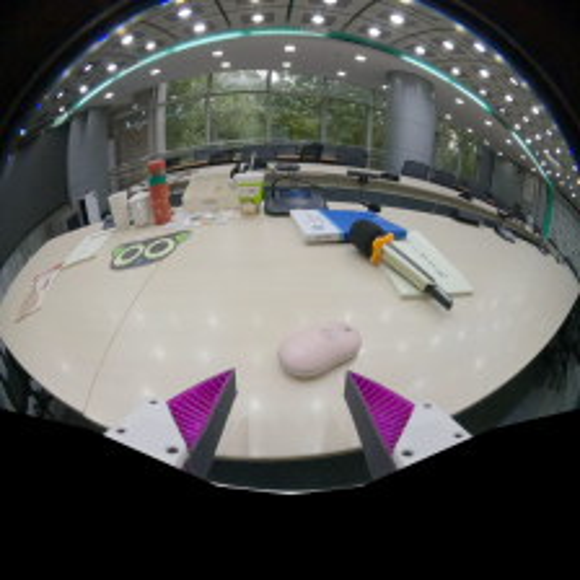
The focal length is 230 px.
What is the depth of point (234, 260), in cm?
44.9
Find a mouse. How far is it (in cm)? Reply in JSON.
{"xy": [314, 350], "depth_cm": 23.8}
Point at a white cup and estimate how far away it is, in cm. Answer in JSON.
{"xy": [117, 203], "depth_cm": 56.3}
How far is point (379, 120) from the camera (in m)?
4.17
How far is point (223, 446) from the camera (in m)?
0.17
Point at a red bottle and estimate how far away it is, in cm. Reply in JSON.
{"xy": [159, 179], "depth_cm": 56.3}
